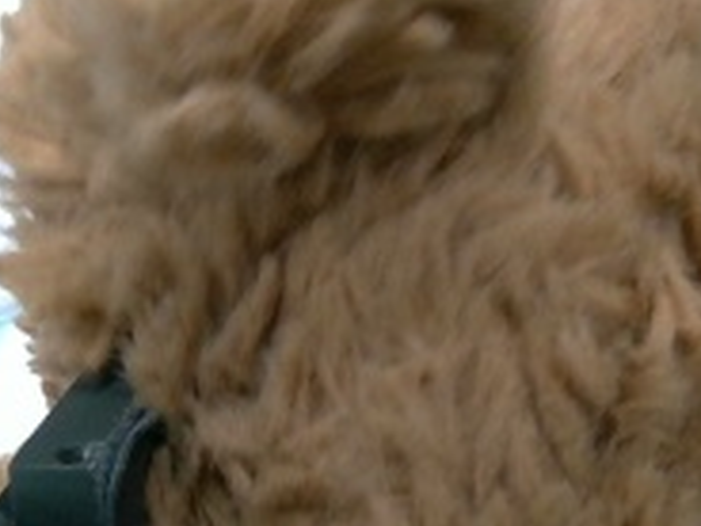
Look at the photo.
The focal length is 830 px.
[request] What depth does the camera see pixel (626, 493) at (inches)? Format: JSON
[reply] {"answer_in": 2.8}
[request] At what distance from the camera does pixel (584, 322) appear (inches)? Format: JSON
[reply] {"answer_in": 2.9}
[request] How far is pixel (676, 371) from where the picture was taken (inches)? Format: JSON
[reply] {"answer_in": 2.9}
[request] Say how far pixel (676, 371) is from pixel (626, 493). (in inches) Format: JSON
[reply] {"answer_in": 0.5}
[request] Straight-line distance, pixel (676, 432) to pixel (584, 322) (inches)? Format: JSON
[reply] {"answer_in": 0.5}
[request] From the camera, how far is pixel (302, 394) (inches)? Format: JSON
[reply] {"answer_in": 3.0}
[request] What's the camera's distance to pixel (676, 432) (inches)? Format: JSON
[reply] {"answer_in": 2.9}
